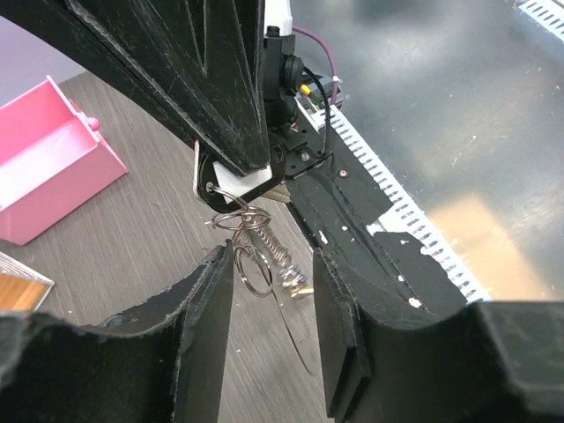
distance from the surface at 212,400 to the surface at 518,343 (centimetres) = 8.5
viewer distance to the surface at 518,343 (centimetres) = 3.3
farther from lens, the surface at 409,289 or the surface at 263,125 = surface at 409,289
